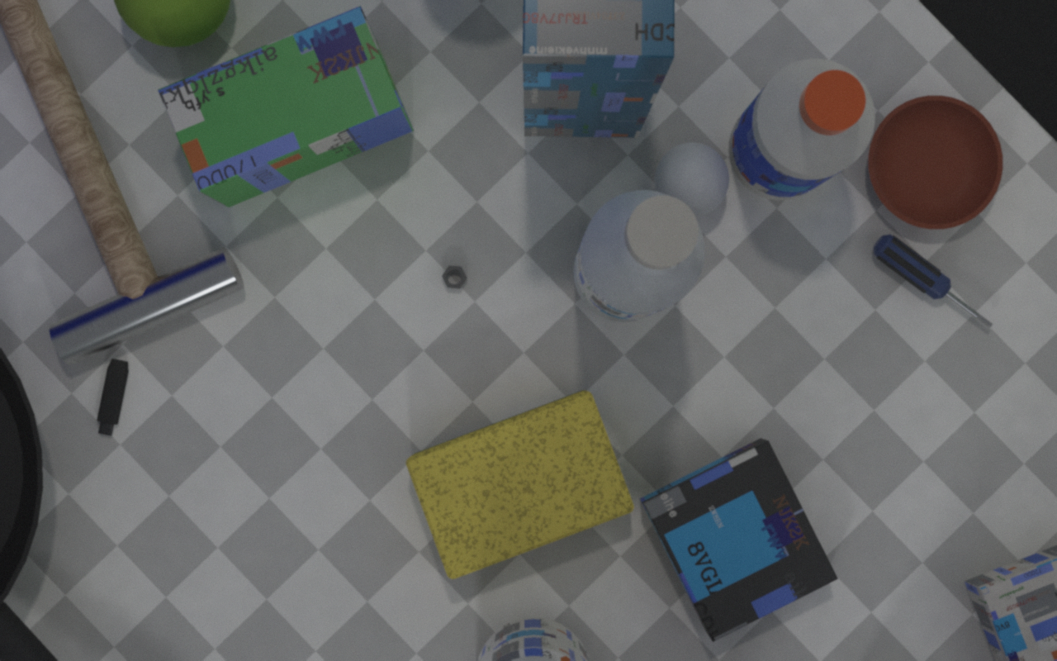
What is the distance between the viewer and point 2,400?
781mm

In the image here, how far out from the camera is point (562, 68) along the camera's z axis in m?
0.609

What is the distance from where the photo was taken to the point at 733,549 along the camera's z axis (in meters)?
0.753

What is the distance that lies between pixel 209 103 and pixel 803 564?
1.376 ft

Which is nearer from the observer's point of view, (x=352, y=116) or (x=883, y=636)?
(x=352, y=116)

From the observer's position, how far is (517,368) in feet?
2.575

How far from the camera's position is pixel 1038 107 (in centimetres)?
169.8

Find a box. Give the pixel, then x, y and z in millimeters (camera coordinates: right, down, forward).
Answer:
(594,64), at (30, -121, 601)

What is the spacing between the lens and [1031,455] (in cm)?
78.3

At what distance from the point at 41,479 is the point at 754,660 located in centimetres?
42.2

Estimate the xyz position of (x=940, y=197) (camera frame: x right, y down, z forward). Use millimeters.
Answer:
(244, -79, 783)

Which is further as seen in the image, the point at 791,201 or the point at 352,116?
the point at 791,201

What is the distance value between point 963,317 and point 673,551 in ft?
0.732

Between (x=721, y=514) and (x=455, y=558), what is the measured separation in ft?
0.502

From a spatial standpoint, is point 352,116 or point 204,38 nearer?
point 352,116

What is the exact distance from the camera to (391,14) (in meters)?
0.791

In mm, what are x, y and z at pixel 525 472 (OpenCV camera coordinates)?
(-2, 80, 745)

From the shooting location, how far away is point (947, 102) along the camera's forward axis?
0.773 m
